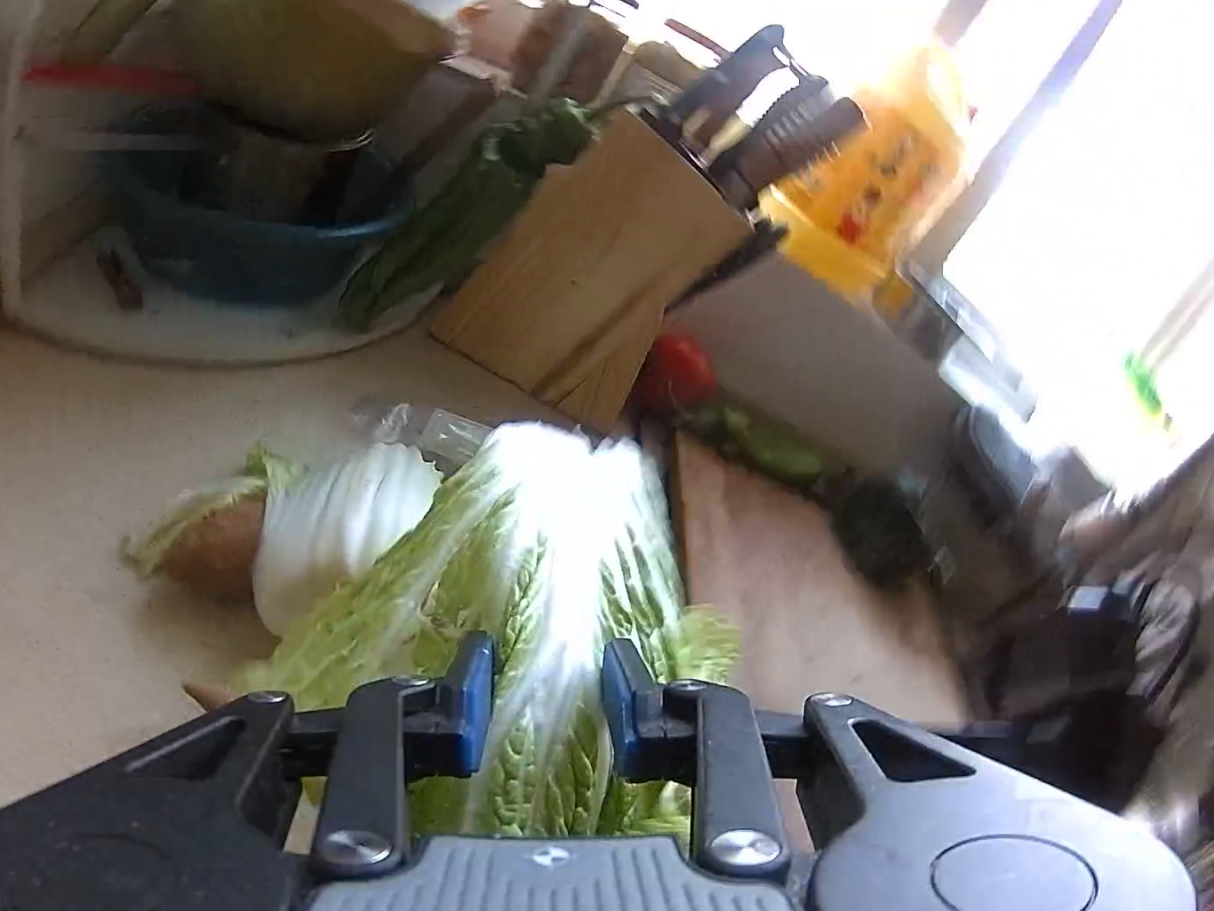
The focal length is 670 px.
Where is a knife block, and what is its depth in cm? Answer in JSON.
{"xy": [565, 303], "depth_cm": 43.4}
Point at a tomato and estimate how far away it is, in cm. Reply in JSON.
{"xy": [678, 379], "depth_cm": 50.3}
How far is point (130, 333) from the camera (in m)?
0.319
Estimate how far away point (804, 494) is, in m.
0.543
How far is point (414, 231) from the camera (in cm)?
38.0
